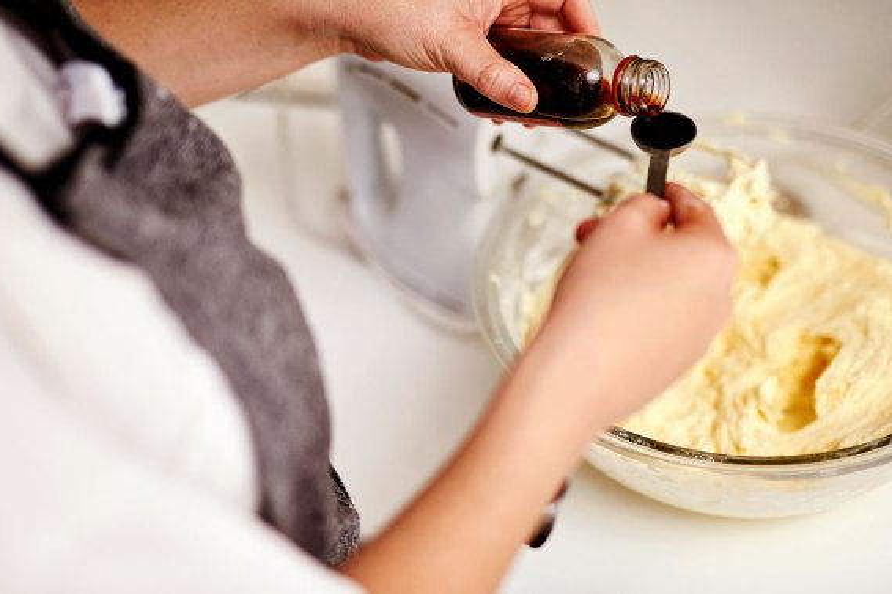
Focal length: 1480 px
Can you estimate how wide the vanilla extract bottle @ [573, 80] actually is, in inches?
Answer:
around 1.8 in
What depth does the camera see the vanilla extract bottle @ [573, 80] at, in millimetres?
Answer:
around 753 mm
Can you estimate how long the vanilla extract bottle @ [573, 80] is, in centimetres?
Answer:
around 11.0 cm
